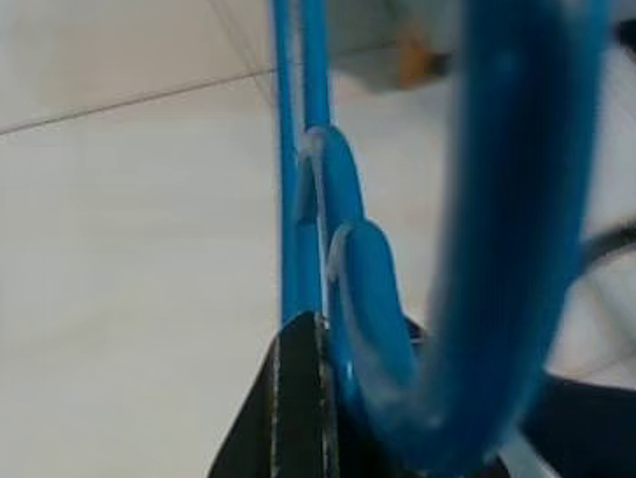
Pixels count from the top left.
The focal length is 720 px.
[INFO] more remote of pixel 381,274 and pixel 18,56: pixel 18,56
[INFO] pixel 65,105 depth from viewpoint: 91 centimeters
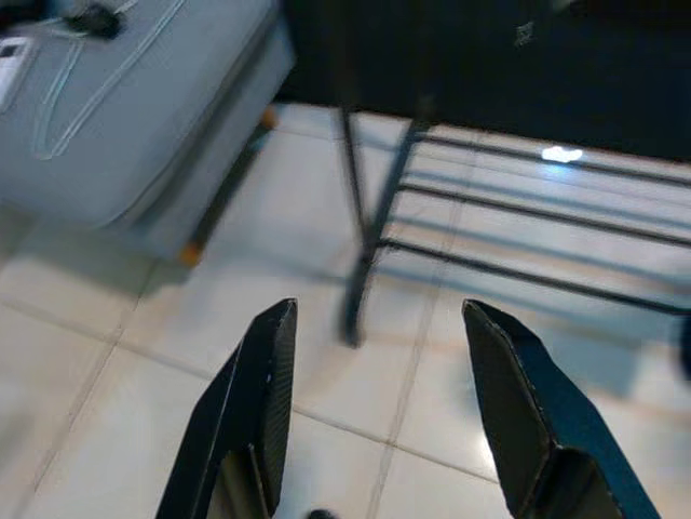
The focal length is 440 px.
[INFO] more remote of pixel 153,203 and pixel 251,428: pixel 153,203
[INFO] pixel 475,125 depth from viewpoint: 91 centimeters
